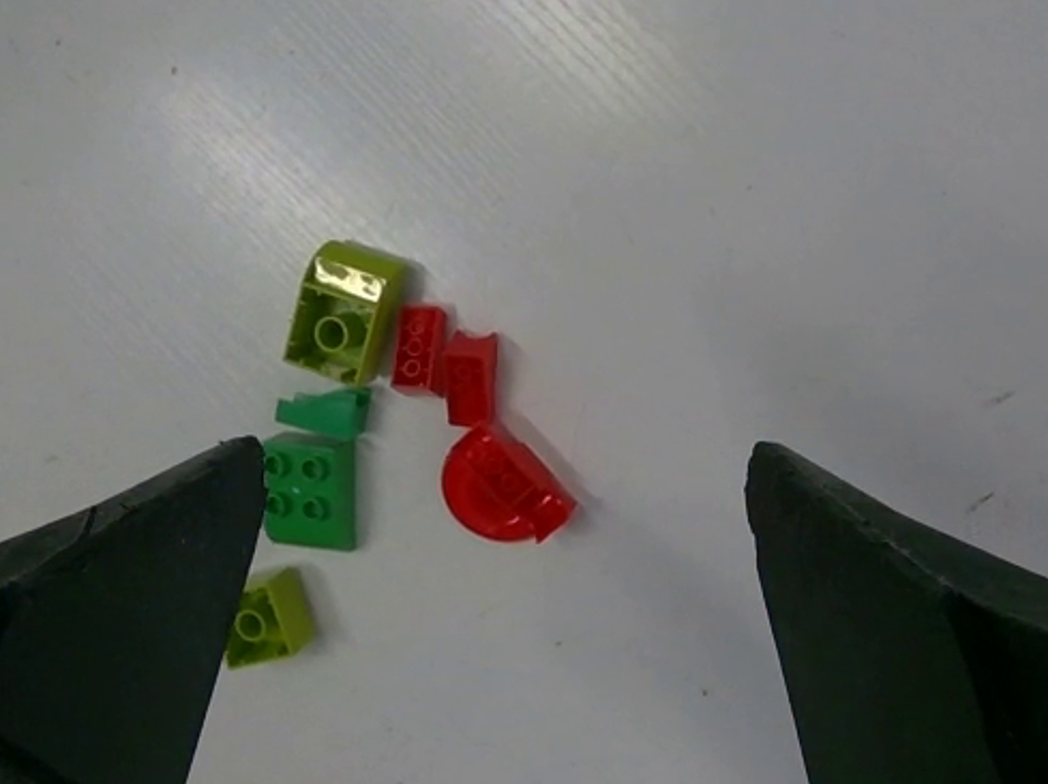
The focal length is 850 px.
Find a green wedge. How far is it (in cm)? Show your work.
Position in the image: (326, 412)
Opposite edges: (275, 414), (367, 414)
Size in pixels = 367 − 275 = 92 px
True size ≈ 3.6 cm
Depth = focal length × true size / size in pixels = 850 × 3.6 / 92 = 33.3 cm
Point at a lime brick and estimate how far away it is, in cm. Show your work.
Position in the image: (346, 305)
Opposite edges: (326, 378), (366, 247)
Size in pixels = √((366 − 326)² + (378 − 247)²) = 137 px
True size ≈ 5.2 cm
Depth = focal length × true size / size in pixels = 850 × 5.2 / 137 = 32.3 cm
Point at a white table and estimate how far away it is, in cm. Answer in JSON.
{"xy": [858, 103], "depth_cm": 28.1}
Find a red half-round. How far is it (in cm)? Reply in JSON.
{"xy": [474, 517], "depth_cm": 32.0}
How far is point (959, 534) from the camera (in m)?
0.29
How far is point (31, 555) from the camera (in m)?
0.09
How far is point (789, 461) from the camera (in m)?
0.13
